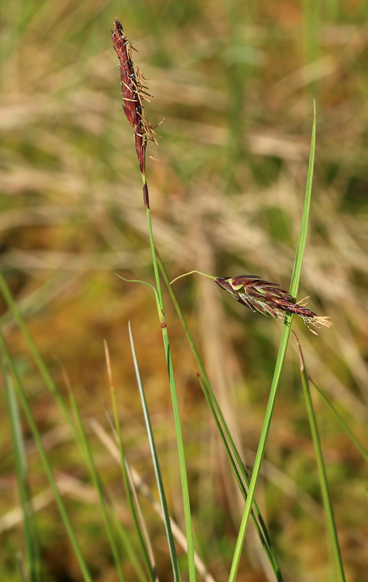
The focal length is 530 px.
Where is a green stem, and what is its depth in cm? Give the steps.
Position in the image: (227, 431)
Endpoints: (159, 256), (280, 580)
Size in the image = sqrt((280 - 159)**2 + (580 - 256)**2) = 346 px
Real size ~ 4.7 cm
Distance = focal length * real size / size in the image = 530 * 4.7 / 346 = 7.2 cm
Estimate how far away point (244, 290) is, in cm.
6.8
